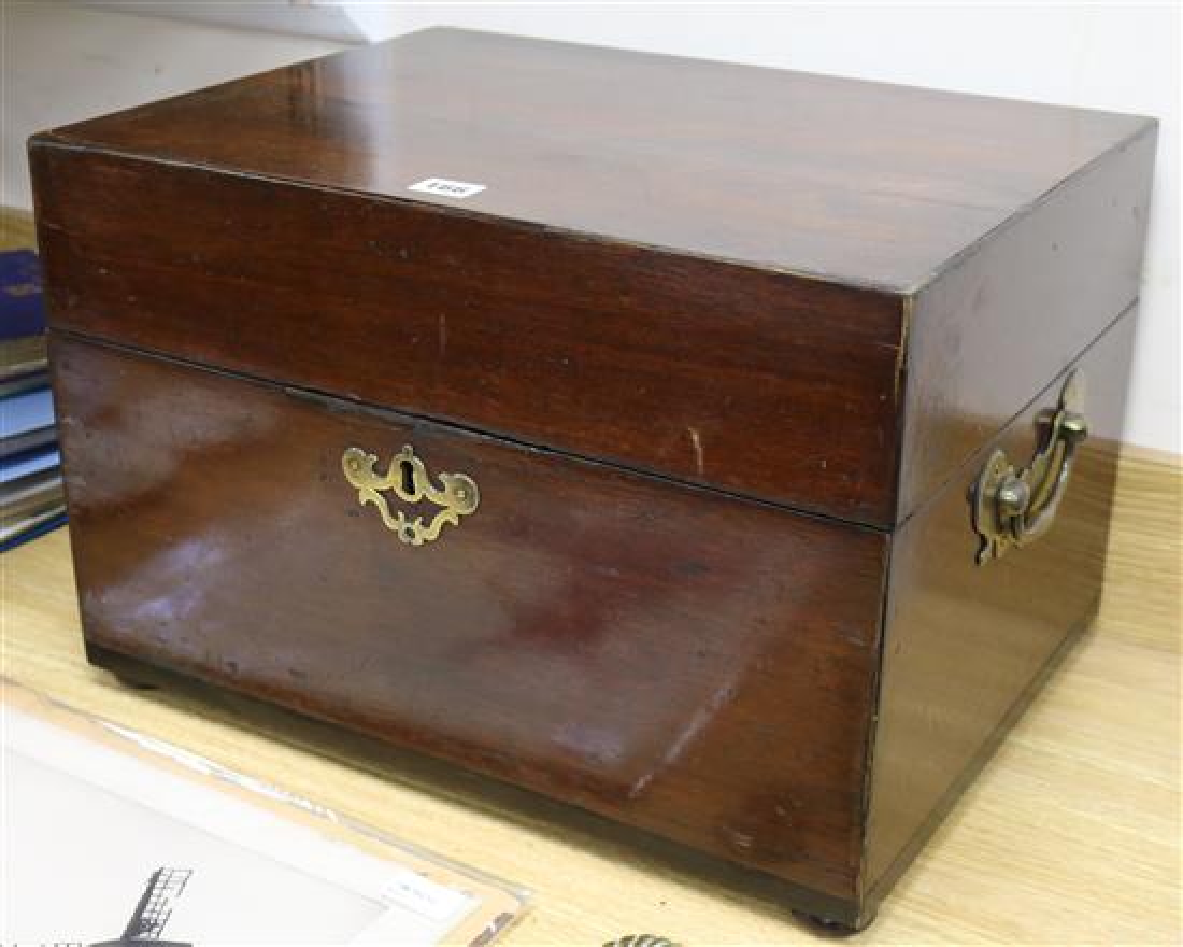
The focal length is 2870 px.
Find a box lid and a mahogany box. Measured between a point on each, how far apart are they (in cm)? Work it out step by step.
Box lid: pixel (566, 246), depth ≈ 128.1 cm
Mahogany box: pixel (607, 418), depth ≈ 130.0 cm
Gap in the image plane ≈ 7.9 cm
Depth gap = 130.0 − 128.1 = 1.9 cm
Straight-line distance = √(gap in the image plane² + depth gap²) = √(7.9² + 1.9²) = 8.1 cm
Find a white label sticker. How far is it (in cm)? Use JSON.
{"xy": [446, 188], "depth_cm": 133.5}
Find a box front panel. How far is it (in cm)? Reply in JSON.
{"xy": [487, 605], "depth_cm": 137.2}
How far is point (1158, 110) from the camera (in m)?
1.53
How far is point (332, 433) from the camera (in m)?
1.39
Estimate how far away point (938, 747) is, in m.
1.37
